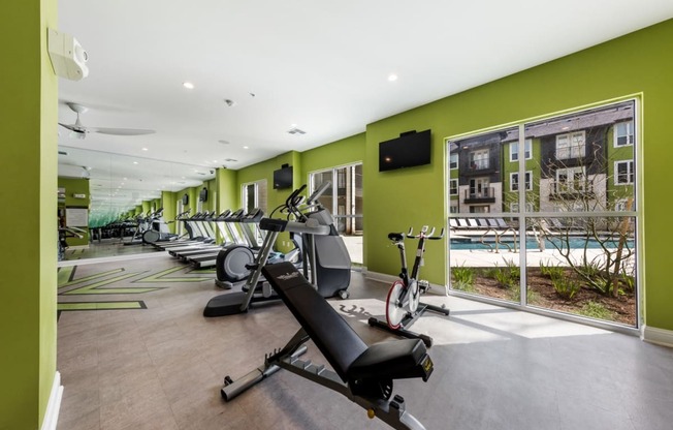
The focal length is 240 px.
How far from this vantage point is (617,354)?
88.1 inches

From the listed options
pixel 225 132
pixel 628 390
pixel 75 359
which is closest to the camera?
pixel 628 390

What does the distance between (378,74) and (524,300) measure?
369 cm

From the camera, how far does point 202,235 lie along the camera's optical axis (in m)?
8.94

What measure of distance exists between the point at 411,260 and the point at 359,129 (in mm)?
3062

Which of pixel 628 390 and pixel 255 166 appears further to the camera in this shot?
pixel 255 166

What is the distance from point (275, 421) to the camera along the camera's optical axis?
1.48m

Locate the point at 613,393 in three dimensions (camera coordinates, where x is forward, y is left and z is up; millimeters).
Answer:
(1730, -1963, -1261)

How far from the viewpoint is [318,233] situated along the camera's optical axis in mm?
2918

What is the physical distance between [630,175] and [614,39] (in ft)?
4.88

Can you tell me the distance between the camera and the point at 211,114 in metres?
4.52

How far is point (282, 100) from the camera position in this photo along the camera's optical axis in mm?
4070

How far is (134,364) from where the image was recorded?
6.77 feet

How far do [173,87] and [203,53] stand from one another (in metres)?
1.11

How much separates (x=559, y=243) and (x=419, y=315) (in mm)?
2247

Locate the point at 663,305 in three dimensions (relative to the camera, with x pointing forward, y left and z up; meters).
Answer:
(2.40, -3.22, -0.89)

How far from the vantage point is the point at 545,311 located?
10.4 ft

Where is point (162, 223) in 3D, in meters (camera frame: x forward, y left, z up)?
(9.02, 6.42, -0.32)

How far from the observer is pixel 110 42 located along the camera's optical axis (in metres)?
2.68

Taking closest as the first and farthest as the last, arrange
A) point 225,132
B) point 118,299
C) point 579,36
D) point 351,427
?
point 351,427 < point 579,36 < point 118,299 < point 225,132

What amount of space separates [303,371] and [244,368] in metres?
0.70

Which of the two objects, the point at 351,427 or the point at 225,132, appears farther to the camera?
the point at 225,132
